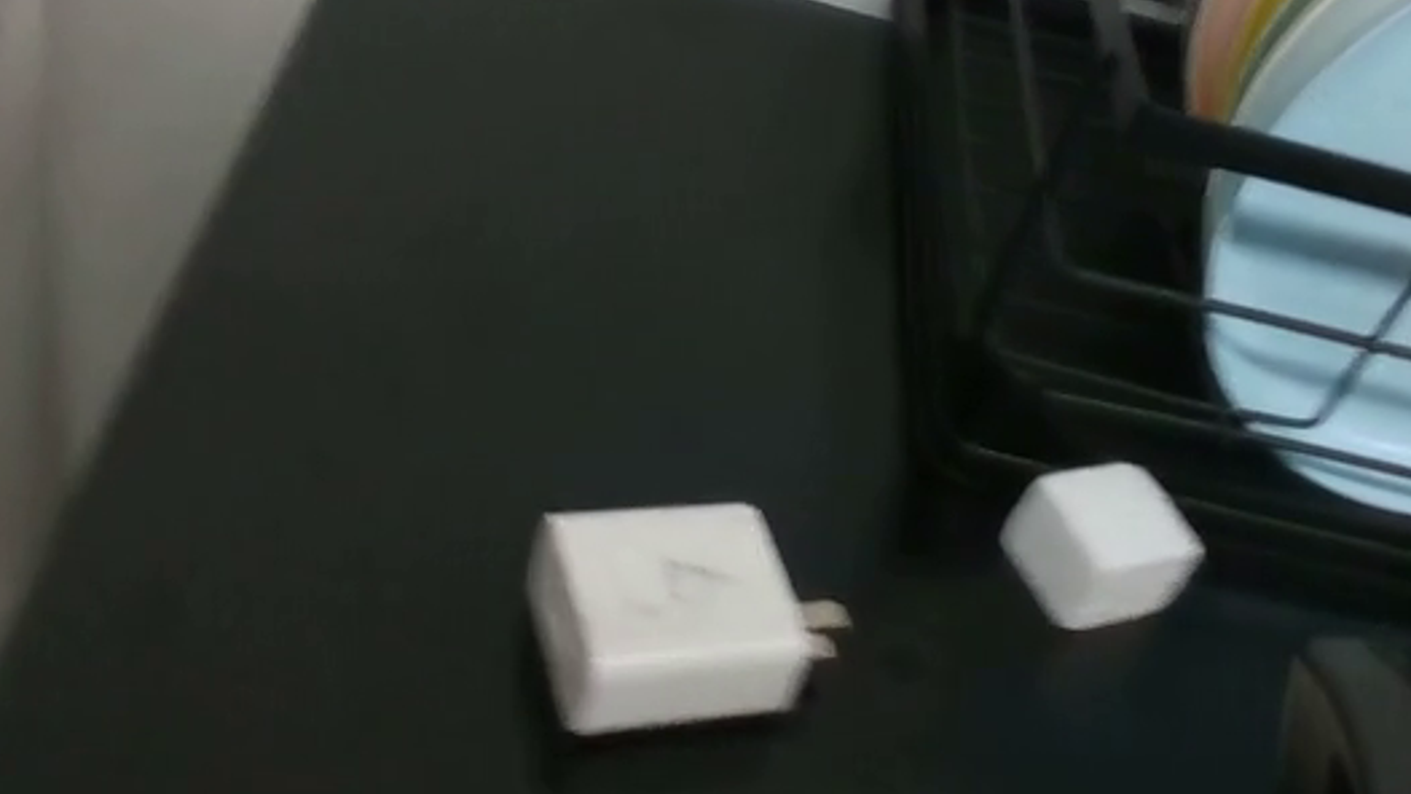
How far is the white charger block at column 1101, row 545 away from the rack at column 1052, row 162?
[A] 11.2 centimeters
[B] 20.7 centimeters
[A] 11.2 centimeters
Set the gripper width for the white charger block at column 1101, row 545: how wide is it?
[A] 9.6 centimeters
[B] 4.7 centimeters
[B] 4.7 centimeters
